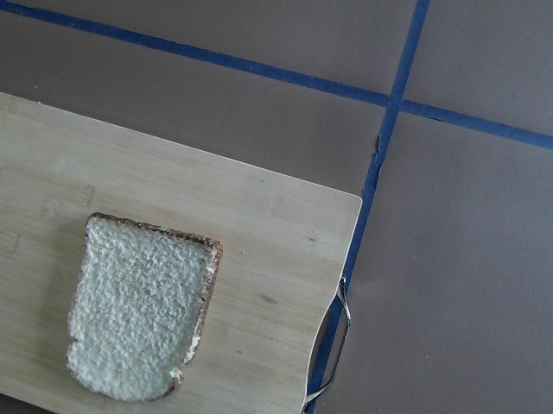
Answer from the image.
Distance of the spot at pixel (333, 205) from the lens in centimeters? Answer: 32.8 cm
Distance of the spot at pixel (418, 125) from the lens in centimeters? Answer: 33.4 cm
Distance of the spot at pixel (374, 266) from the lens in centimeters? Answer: 33.0 cm
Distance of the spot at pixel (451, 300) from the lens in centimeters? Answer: 32.5 cm
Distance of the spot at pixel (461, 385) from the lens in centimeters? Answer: 32.1 cm
